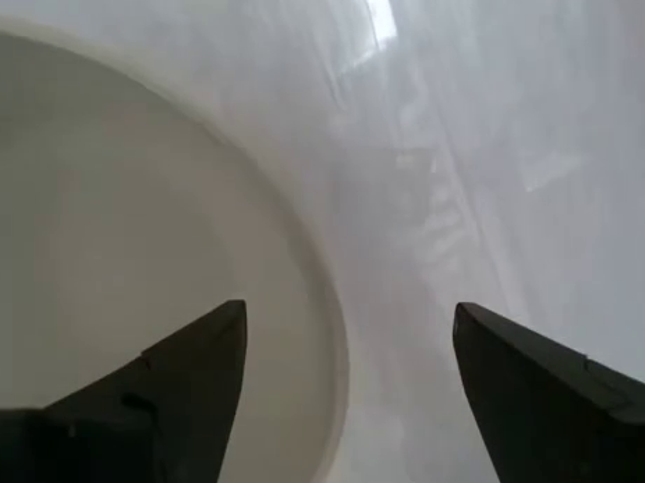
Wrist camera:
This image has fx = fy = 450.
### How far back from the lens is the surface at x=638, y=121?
roughly 18.2 cm

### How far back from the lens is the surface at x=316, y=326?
roughly 18.6 cm

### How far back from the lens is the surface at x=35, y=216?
roughly 16.4 cm

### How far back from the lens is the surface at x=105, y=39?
roughly 15.4 cm

